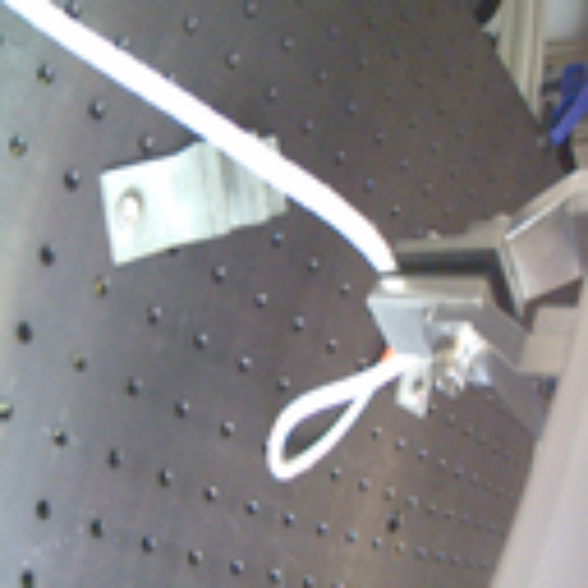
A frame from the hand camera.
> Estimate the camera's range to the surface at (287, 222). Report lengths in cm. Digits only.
24.7
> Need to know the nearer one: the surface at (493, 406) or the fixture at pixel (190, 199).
fixture at pixel (190, 199)
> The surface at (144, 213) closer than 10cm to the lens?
No.
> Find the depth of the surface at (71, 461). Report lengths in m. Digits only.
0.183
